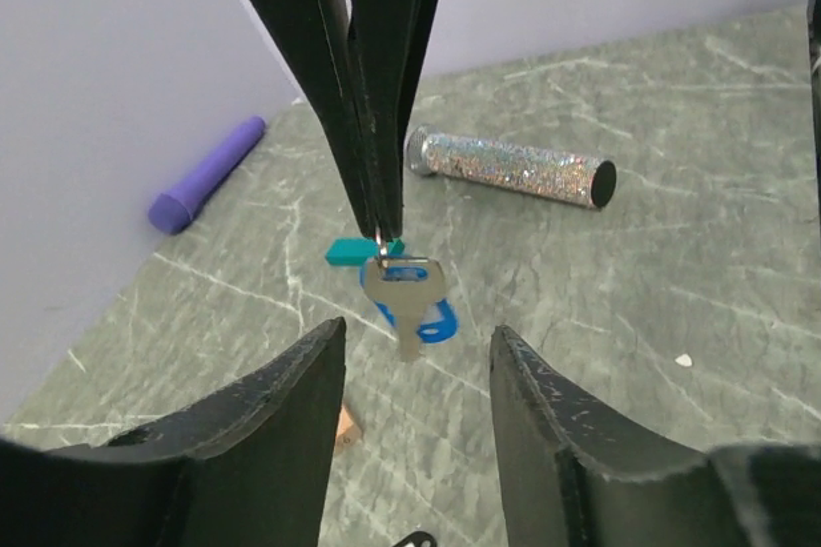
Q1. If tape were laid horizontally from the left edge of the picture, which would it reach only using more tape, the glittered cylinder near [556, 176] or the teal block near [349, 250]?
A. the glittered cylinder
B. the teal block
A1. A

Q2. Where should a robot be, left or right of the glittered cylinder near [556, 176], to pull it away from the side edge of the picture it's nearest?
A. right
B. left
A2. B

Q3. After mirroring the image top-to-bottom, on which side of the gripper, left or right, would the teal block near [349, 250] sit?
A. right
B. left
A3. B

